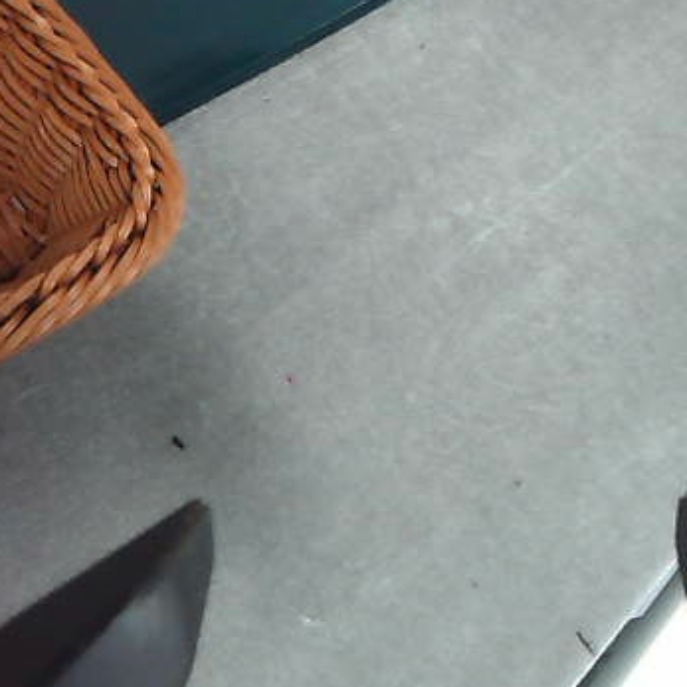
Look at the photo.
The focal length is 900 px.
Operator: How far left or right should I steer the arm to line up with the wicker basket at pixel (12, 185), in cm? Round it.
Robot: Left by 14 centimetres.
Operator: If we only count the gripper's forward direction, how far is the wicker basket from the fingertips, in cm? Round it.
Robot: Approximately 18 centimetres.
